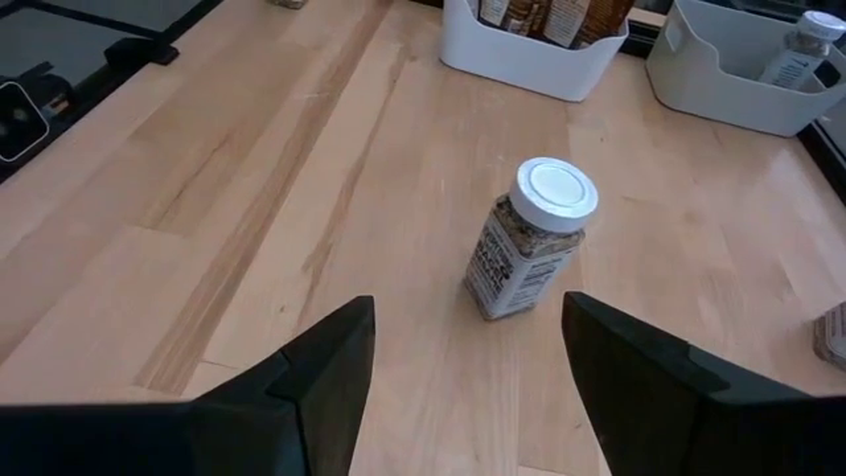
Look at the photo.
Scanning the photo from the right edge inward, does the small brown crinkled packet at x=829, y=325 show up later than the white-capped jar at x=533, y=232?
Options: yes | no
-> no
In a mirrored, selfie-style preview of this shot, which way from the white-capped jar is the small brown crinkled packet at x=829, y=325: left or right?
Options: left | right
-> left
